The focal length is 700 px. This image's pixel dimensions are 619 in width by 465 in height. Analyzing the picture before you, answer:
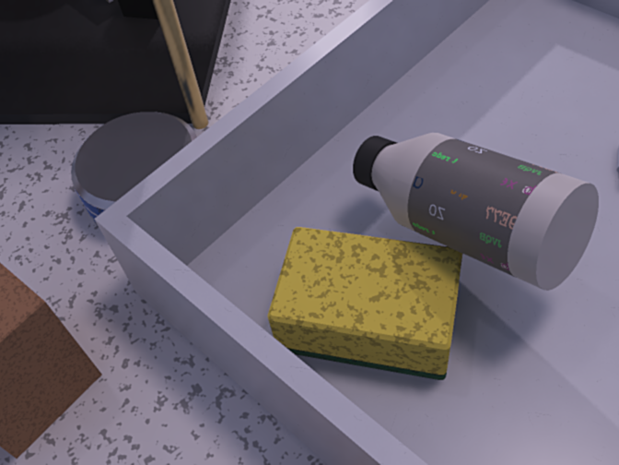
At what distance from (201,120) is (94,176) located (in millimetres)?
94

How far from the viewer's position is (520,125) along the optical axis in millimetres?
476

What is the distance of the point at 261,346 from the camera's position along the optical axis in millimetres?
316

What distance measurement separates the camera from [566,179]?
328 millimetres

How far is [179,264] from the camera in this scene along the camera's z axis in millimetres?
347

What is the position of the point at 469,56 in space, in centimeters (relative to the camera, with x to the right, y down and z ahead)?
(11.7, -12.9, 52.0)

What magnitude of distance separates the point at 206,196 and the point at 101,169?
81 millimetres

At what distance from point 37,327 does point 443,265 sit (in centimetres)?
20.7

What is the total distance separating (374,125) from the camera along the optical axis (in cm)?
48.8

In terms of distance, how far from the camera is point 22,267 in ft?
1.474

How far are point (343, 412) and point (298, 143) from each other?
0.692ft

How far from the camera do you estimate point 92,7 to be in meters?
0.589

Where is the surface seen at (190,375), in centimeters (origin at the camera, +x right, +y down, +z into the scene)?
(-6.7, 8.0, 39.4)

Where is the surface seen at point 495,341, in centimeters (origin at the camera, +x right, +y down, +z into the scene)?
(10.1, 5.9, 38.5)

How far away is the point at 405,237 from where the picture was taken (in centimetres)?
43.1

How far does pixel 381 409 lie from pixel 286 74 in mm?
201

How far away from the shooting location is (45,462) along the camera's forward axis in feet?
1.219
